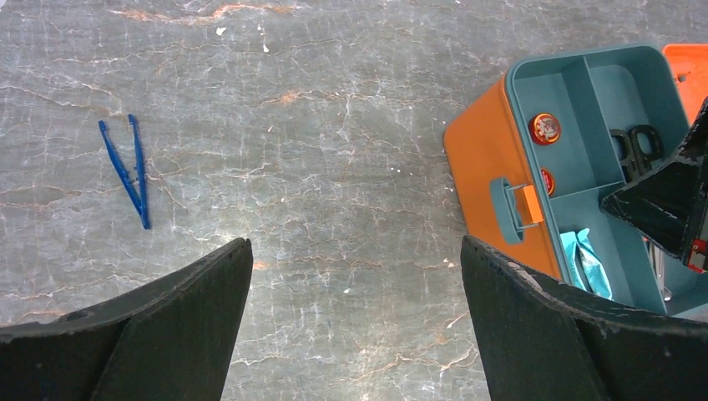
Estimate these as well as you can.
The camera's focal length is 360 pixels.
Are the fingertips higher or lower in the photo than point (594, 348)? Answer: higher
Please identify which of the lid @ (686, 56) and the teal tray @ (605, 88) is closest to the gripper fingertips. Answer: the teal tray
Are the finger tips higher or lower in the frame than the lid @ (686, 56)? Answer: lower
